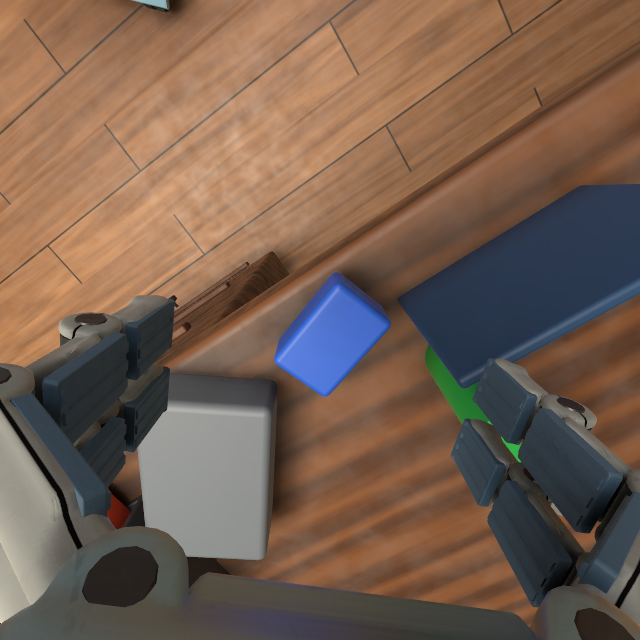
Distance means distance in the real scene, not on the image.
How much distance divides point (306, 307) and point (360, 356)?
66 millimetres

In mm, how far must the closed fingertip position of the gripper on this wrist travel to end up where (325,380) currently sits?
170

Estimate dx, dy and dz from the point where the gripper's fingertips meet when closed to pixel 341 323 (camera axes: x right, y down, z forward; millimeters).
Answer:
(16, -22, 151)

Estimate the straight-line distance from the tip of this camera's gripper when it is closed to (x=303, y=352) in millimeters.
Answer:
160

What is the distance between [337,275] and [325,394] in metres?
0.103

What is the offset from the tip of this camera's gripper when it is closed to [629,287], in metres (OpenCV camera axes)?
(0.147, -0.041, 0.030)

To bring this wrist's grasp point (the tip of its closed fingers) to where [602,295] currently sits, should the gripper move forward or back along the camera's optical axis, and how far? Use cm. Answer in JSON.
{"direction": "forward", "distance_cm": 3.4}

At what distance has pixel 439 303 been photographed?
0.279 metres

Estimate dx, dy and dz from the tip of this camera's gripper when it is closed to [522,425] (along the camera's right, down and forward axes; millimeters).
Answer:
(65, 10, -26)

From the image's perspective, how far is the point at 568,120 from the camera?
0.295 m

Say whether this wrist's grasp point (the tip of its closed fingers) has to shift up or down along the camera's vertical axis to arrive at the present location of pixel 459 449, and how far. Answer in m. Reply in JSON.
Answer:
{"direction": "down", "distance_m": 0.028}

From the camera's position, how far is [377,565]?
1.495 feet

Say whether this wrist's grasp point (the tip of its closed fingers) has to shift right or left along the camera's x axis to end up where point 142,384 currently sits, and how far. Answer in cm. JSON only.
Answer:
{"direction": "left", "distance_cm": 6.3}

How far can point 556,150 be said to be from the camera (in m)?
0.302

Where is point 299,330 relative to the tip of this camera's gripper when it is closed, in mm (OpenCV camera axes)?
(-18, -17, 154)

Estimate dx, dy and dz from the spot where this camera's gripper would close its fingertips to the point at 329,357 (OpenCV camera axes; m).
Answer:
(0.006, 0.006, 0.160)

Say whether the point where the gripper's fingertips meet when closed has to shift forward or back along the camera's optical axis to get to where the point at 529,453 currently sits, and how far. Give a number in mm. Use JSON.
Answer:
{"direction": "back", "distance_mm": 35}

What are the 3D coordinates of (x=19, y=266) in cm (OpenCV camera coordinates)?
(-90.9, -16.2, 111.3)

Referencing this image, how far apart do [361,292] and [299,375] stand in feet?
0.293

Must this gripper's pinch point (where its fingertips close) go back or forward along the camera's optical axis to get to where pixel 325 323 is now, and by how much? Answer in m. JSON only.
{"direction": "forward", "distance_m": 0.151}
